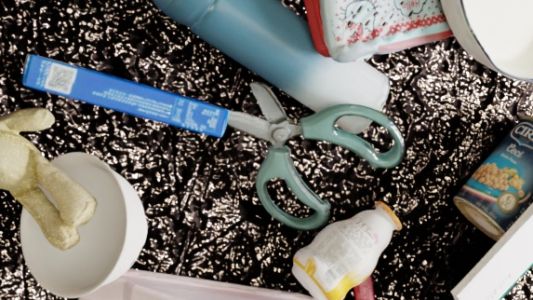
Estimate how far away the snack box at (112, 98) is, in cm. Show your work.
Opposite edges: (23, 68), (227, 122)
Physical span ~ 17.2 cm
Span in pixels = sqrt((227 - 23)**2 + (122 - 68)**2) = 211 px
Focal length ~ 850 px
Depth = focal length * physical span / span in pixels = 850 * 17.2 / 211 = 69.3 cm
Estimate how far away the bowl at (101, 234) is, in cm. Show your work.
Opposite edges: (81, 152), (81, 297)
Physical span ~ 12.1 cm
Span in pixels = 297 - 152 = 145 px
Depth = focal length * physical span / span in pixels = 850 * 12.1 / 145 = 70.9 cm
